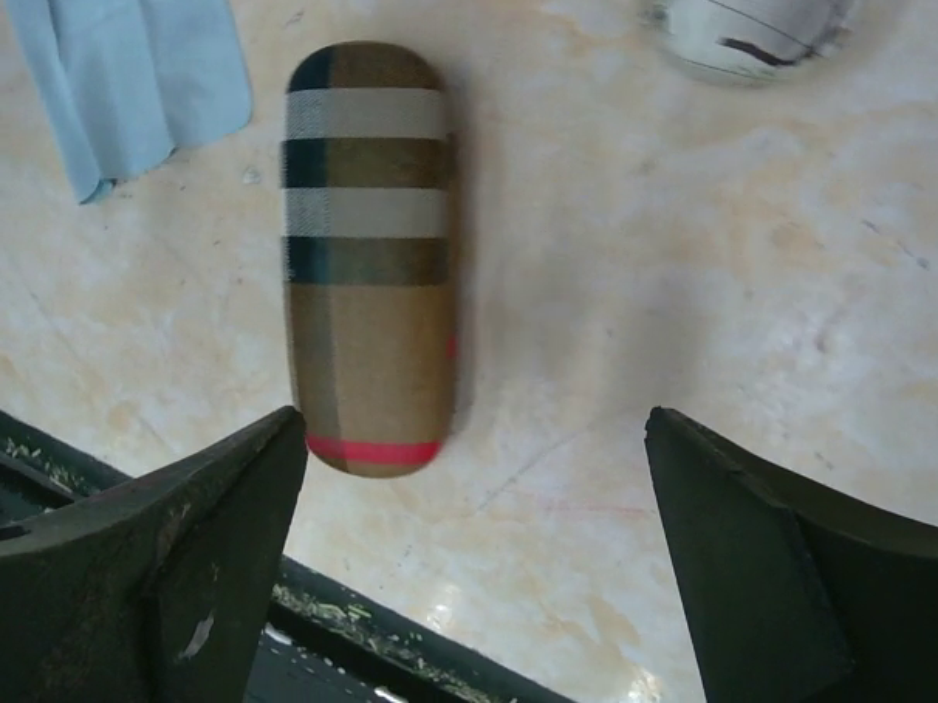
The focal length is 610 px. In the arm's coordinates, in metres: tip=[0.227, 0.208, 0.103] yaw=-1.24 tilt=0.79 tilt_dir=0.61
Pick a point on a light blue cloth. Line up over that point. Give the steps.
Light blue cloth: at (129, 44)
Spot straight below the gripper: (547, 360)
Error right in the image: about -0.184 m
Error up in the image: about 0.131 m
Image right, in the arm's axes = (cos(yaw), sin(yaw)) = (cos(-1.24), sin(-1.24)) = (0.325, -0.946)
Image up, in the arm's axes = (-sin(yaw), cos(yaw)) = (0.946, 0.325)
Move = error right * image right + error up * image up = -0.184 * (0.325, -0.946) + 0.131 * (0.946, 0.325) = (0.064, 0.217) m
Goal = tip + move = (0.227, 0.208) + (0.064, 0.217) = (0.291, 0.425) m
Length of the move = sqrt(0.064^2 + 0.217^2) = 0.226 m
Lined up before the move (within 0.02 m)? 0.226 >= 0.02, so no
